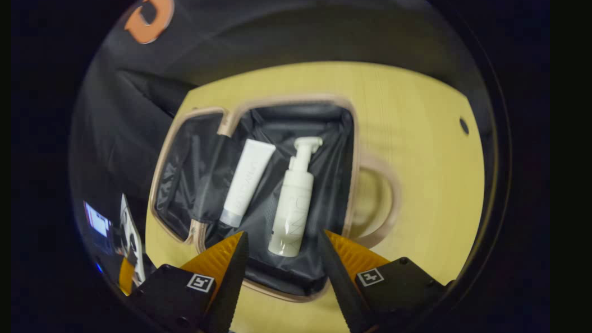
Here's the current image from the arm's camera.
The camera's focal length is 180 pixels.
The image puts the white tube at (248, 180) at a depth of thirty-two centimetres.
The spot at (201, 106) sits fifty centimetres from the camera.
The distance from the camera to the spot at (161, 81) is forty centimetres.
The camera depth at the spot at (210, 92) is fifty-one centimetres.
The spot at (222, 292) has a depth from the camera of six centimetres.
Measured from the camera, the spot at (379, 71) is thirty-seven centimetres away.
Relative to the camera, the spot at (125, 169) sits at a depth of sixty-eight centimetres.
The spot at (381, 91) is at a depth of thirty-five centimetres.
